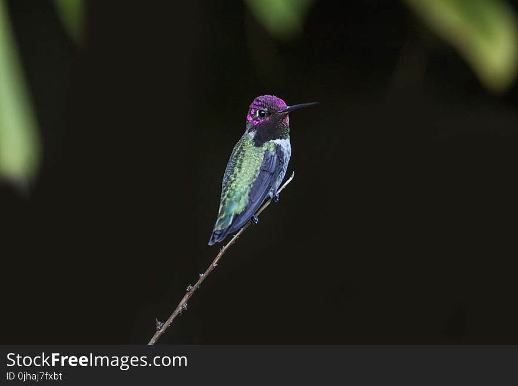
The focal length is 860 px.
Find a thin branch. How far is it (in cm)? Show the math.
Pixel: (206, 272)
Edges: (148, 343), (294, 171)
Size in pixels = √((294 − 148)² + (343 − 171)²) = 226 px
Actual size ≈ 10.2 cm
Distance = focal length × actual size / size in pixels = 860 × 10.2 / 226 = 38.8 cm
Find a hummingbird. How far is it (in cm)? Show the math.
Pixel: (255, 164)
Edges: (218, 242), (281, 100)
Size in pixels = √((281 − 218)² + (242 − 100)²) = 155 px
Actual size ≈ 7.8 cm
Distance = focal length × actual size / size in pixels = 860 × 7.8 / 155 = 43.3 cm
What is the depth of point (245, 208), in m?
0.41
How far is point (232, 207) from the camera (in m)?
0.41
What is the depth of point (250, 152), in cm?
43.9
